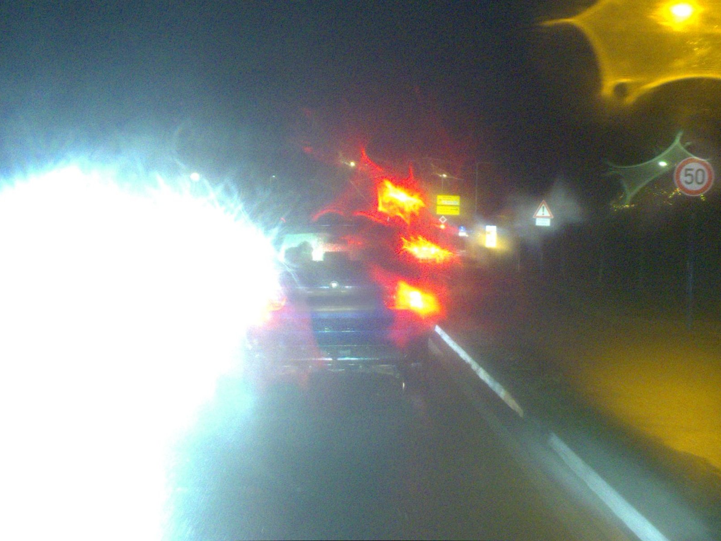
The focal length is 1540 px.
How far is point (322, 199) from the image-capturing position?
1378cm

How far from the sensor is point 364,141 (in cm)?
1381

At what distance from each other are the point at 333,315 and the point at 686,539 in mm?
6579

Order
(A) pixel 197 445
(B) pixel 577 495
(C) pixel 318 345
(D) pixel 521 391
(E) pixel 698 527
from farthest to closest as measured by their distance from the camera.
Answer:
(D) pixel 521 391 → (C) pixel 318 345 → (A) pixel 197 445 → (B) pixel 577 495 → (E) pixel 698 527

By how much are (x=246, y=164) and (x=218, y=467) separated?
4180 millimetres

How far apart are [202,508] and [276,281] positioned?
5475mm

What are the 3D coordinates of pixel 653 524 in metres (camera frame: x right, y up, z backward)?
(1.52, -1.31, -8.01)

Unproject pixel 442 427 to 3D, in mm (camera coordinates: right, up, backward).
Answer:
(681, -1302, -12893)

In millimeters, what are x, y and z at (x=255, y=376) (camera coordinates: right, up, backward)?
(-935, -938, -13784)

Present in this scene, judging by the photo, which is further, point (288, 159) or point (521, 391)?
point (521, 391)

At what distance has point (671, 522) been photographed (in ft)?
25.4

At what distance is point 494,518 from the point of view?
8.56m

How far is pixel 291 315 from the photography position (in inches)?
542

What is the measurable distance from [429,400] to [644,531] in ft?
19.1

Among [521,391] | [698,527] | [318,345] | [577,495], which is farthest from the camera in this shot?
[521,391]

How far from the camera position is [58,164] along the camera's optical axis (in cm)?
4452

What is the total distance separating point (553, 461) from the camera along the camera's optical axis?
1079cm

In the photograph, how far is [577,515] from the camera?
8719 mm

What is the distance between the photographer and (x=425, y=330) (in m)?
13.8

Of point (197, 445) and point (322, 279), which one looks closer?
point (197, 445)

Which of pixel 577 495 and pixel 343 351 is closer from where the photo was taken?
pixel 577 495

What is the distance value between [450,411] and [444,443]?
1988 millimetres

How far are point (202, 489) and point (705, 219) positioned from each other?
1556 cm
